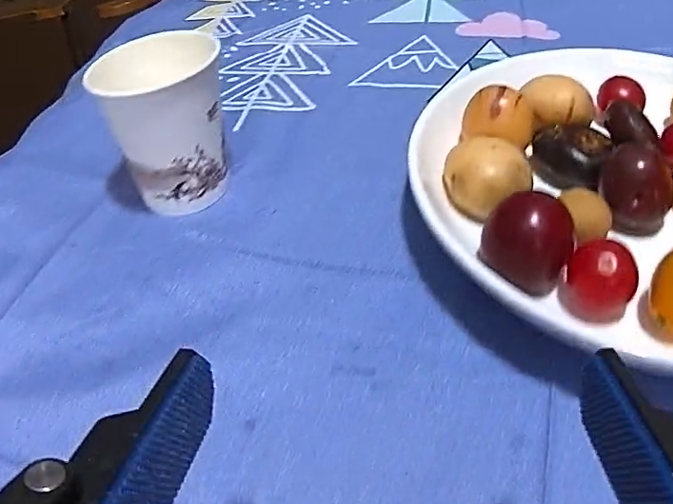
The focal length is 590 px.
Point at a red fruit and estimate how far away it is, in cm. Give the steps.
Position in the image: (527, 232)
Edges: (487, 218), (567, 258)
Size in pixels = sqrt((567 - 487)^2 + (258 - 218)^2) = 89 px
Actual size ≈ 3.5 cm
Distance from the camera = focal length * actual size / size in pixels = 590 * 3.5 / 89 = 23.2 cm
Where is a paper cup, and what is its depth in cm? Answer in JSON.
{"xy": [178, 82], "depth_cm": 25.3}
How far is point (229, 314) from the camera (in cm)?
24.9
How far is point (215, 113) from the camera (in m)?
0.288
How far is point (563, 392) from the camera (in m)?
0.212
